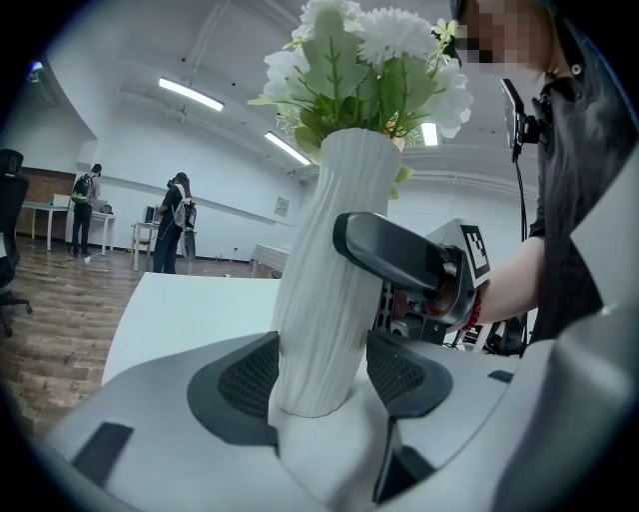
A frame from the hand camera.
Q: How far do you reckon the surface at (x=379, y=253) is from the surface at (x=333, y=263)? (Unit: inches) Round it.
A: around 1 in
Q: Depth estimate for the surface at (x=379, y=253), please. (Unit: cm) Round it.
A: around 7 cm
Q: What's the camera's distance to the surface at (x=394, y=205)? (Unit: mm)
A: around 3423 mm
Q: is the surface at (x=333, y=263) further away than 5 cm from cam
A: yes
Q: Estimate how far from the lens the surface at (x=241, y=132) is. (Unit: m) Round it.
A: around 2.97 m
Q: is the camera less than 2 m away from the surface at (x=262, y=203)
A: no
